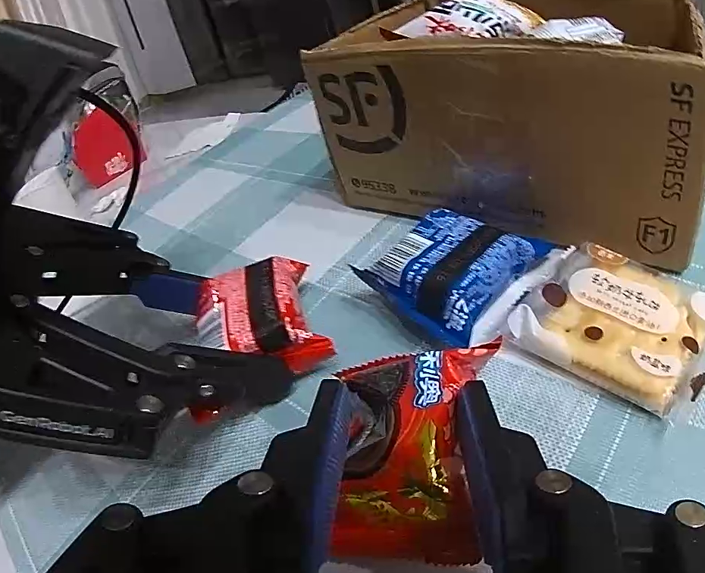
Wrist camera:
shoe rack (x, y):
not found
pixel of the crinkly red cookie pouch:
[410, 439]
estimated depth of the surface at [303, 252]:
28.9 cm
